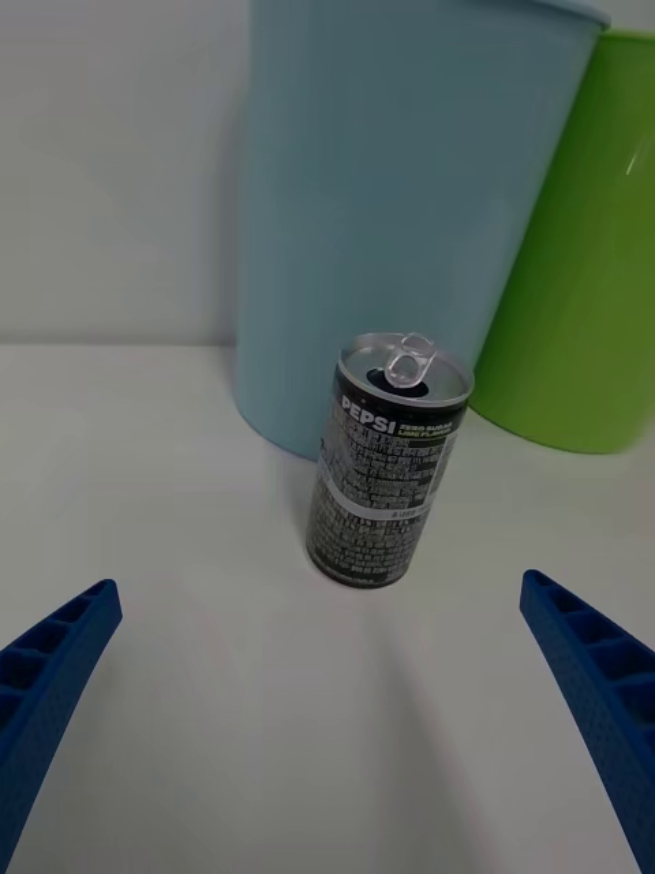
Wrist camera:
| measured distance the light blue bin at (395, 205) to the can at (386, 474) | 11.7 cm |
| width of the can at (386, 474) | 5.1 cm |
| the can at (386, 474) estimated length | 11.3 cm |
